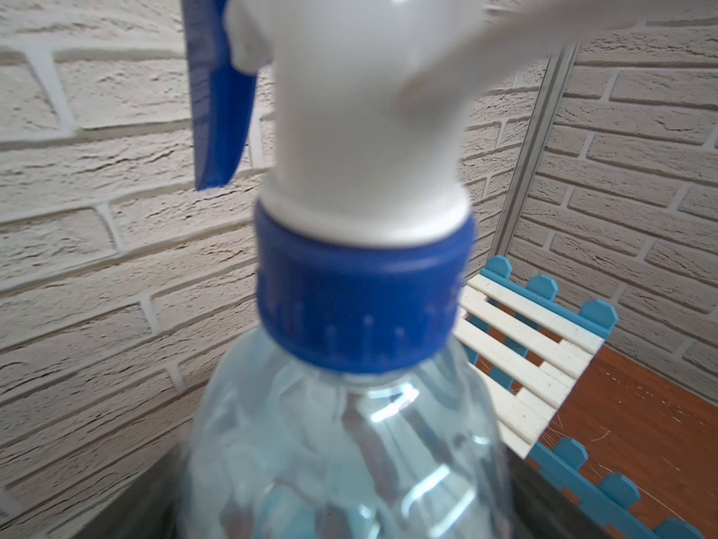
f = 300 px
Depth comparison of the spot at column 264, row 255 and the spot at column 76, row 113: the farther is the spot at column 76, row 113.
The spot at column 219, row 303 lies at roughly 33.8 cm from the camera.
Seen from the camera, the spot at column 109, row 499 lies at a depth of 34.1 cm.
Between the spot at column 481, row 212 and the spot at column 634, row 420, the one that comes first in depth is the spot at column 634, row 420.
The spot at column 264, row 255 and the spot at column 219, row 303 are 30.5 cm apart.
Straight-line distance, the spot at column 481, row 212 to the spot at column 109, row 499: 72.8 cm.
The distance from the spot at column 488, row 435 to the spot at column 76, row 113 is 30.3 cm.
